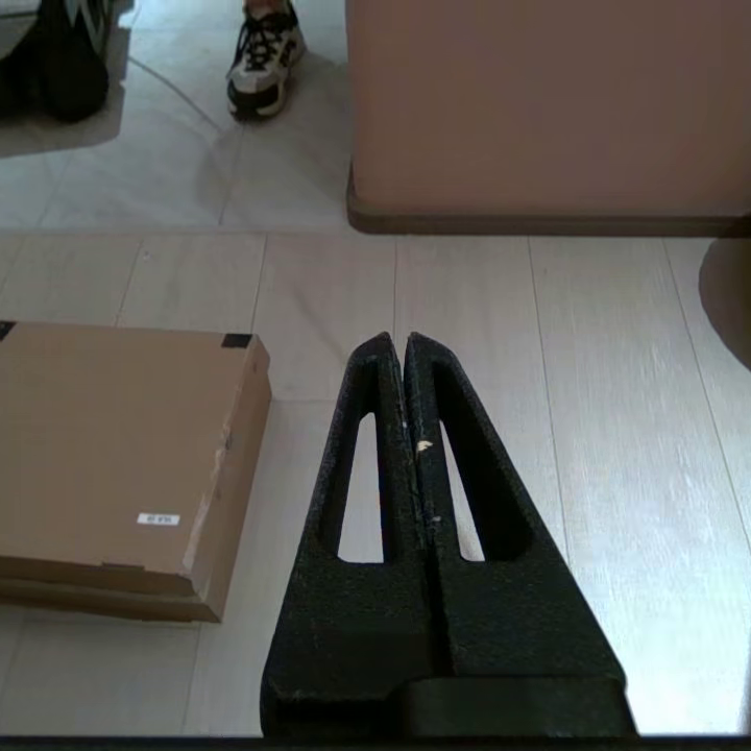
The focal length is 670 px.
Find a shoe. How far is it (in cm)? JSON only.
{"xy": [270, 48], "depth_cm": 122.0}
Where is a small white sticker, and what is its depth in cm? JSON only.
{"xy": [168, 519], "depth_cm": 64.4}
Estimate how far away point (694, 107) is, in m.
0.847
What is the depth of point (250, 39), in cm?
122.8
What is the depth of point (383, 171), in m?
0.969
